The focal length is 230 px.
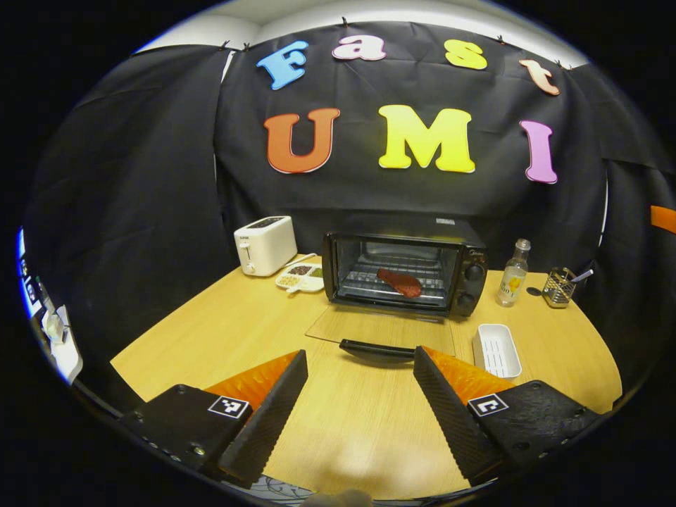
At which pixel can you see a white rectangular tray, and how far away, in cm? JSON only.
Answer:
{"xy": [496, 350], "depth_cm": 29.8}

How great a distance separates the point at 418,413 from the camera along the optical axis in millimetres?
220

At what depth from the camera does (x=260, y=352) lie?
0.361 m

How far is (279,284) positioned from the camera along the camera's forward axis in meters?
0.579

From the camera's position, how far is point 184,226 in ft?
2.318

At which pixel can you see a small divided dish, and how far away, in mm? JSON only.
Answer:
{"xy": [300, 278], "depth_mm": 601}

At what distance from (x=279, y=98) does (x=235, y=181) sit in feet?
1.371

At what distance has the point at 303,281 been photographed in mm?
584

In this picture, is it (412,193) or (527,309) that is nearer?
(527,309)

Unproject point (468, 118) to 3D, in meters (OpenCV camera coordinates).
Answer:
(0.417, -0.522, 0.528)

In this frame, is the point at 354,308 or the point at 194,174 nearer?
the point at 354,308

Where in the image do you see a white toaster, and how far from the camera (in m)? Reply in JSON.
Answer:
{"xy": [264, 244], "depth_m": 0.604}

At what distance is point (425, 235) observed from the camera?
0.399m

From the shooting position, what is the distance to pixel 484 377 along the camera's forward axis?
8.1 cm

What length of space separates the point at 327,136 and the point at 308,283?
21.96 inches

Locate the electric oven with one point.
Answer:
(407,271)

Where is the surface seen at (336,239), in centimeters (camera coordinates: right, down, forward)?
(-0.4, -3.2, 43.5)

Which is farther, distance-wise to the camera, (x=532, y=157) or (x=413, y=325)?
(x=532, y=157)

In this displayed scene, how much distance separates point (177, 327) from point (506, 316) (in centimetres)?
76.7

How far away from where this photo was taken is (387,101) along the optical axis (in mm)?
588

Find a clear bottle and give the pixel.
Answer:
(512,282)

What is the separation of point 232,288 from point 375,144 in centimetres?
67.4

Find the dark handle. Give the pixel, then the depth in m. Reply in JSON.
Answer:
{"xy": [375, 348], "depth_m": 0.318}
